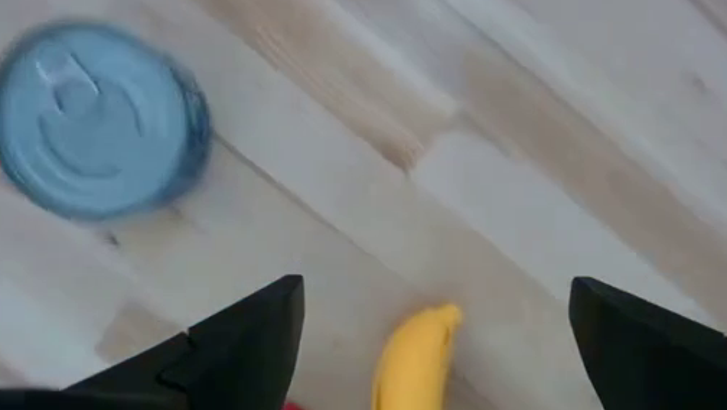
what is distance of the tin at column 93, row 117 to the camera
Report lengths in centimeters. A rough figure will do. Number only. 22
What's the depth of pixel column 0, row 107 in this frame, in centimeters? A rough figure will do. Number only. 21
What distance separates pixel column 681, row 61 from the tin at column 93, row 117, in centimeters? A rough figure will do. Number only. 28
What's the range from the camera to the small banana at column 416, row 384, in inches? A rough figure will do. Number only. 9
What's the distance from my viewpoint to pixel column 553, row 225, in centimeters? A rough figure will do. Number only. 24
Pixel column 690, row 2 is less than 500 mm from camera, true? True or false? True
